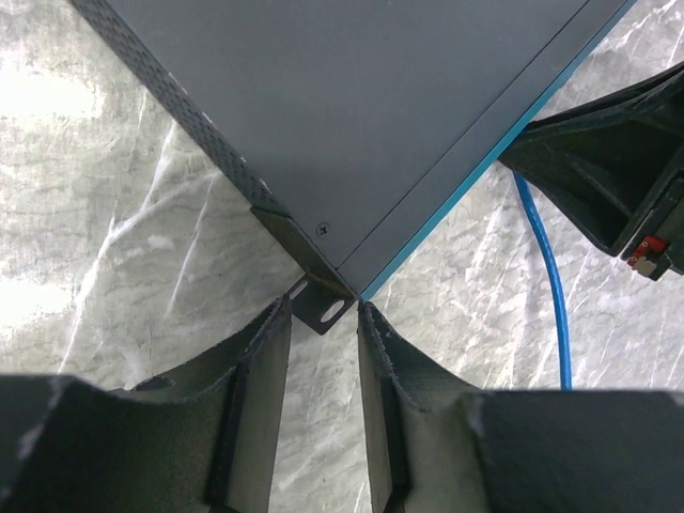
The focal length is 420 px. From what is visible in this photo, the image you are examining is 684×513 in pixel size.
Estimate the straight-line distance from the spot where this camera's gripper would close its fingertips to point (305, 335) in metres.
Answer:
0.055

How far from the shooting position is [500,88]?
0.172 meters

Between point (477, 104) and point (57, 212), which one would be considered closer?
point (57, 212)

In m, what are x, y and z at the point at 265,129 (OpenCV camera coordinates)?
(-0.023, -0.040, 0.129)

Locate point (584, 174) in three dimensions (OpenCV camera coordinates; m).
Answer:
(0.109, -0.038, 0.186)

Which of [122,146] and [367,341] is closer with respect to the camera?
[367,341]

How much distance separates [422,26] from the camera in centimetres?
14.9

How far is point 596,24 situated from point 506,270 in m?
0.137

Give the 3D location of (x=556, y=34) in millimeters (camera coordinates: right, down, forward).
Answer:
(95, -99, 183)

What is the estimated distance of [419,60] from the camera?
151 mm

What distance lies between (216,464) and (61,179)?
12.5 centimetres

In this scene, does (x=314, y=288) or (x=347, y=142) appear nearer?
(x=347, y=142)

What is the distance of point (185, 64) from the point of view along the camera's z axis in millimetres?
115

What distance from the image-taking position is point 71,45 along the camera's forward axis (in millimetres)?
136

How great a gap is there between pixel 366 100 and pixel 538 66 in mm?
91

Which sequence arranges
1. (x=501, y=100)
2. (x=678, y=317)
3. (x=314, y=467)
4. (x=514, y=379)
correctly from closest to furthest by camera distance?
(x=501, y=100)
(x=314, y=467)
(x=514, y=379)
(x=678, y=317)

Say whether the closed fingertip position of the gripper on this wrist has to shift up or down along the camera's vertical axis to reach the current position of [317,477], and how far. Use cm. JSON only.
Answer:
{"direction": "down", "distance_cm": 9.8}

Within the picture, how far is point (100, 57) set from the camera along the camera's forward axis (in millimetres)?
140

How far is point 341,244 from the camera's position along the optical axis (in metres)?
0.149

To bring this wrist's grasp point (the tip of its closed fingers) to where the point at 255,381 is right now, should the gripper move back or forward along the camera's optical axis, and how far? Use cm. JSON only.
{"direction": "back", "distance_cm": 6.4}

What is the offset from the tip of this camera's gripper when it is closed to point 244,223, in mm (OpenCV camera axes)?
(-34, -32, 26)

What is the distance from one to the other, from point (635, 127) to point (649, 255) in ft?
0.171

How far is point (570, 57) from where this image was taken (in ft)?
0.621

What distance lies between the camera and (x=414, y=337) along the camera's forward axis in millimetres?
234

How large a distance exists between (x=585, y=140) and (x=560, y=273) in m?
0.134

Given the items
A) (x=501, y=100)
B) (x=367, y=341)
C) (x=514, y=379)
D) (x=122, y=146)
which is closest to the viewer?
(x=367, y=341)

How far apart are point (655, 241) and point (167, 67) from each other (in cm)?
18.9
